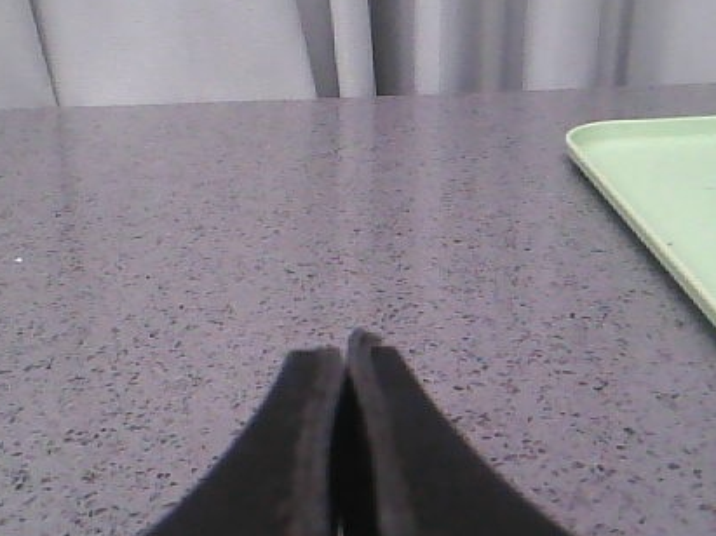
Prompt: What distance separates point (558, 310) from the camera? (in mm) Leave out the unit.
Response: 327

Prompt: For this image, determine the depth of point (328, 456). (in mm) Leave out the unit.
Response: 92

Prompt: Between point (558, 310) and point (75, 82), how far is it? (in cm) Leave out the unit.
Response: 44.7

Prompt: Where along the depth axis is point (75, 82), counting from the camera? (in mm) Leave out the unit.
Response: 631

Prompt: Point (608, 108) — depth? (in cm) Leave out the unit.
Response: 58.3

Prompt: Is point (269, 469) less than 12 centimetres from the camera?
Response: yes

